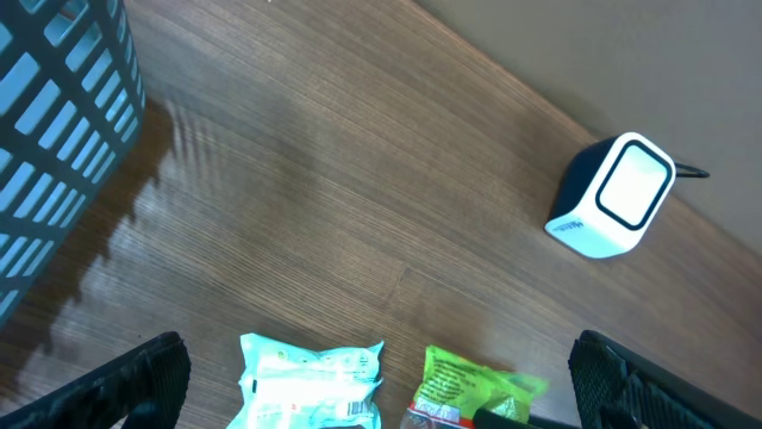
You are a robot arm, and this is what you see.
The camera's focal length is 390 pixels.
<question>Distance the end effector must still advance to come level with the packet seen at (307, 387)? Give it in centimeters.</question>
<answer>In the gripper's forward direction, the gap from the tips to the packet seen at (307, 387) measures 14.8 cm.</answer>
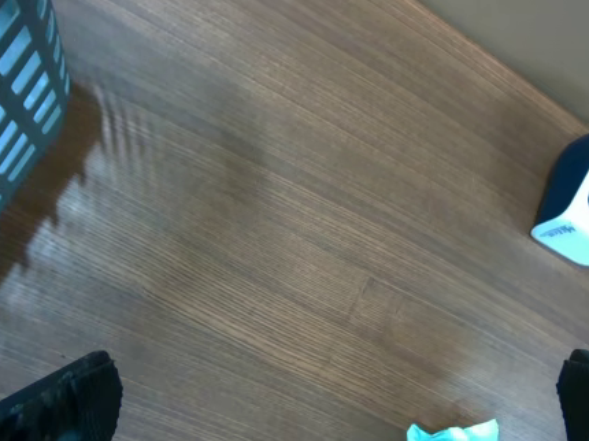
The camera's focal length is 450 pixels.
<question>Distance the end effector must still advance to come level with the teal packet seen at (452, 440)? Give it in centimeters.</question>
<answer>In the gripper's forward direction, the gap from the tips to the teal packet seen at (452, 440) measures 19.2 cm.</answer>
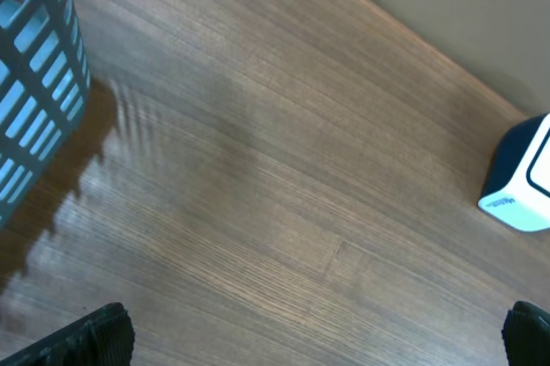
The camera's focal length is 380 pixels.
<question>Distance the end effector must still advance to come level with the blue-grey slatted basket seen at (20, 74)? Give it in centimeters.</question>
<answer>In the gripper's forward direction, the gap from the tips to the blue-grey slatted basket seen at (20, 74) measures 13.8 cm.</answer>
